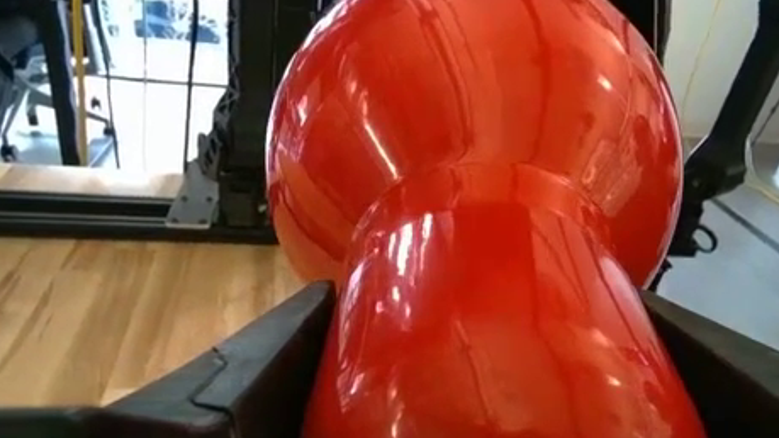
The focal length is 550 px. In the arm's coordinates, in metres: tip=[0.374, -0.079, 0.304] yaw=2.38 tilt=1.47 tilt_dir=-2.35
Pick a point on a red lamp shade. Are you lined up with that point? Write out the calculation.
Red lamp shade: at (474, 158)
Spot straight below the gripper: (468, 312)
Error right in the picture: about -0.005 m
Error up in the picture: about 0.004 m
Picture right, in the arm's axes = (cos(yaw), sin(yaw)) = (cos(2.38), sin(2.38)) = (-0.724, 0.690)
Picture up, in the arm's axes = (-sin(yaw), cos(yaw)) = (-0.690, -0.724)
Move = error right * picture right + error up * picture up = -0.005 * (-0.724, 0.690) + 0.004 * (-0.690, -0.724) = (0.001, -0.006) m
Target = tip + move = (0.374, -0.079) + (0.001, -0.006) = (0.375, -0.085) m
Distance to move = sqrt(0.001^2 + (-0.006)^2) = 0.006 m
Lined up (within 0.02 m)? 0.006 < 0.02, so yes
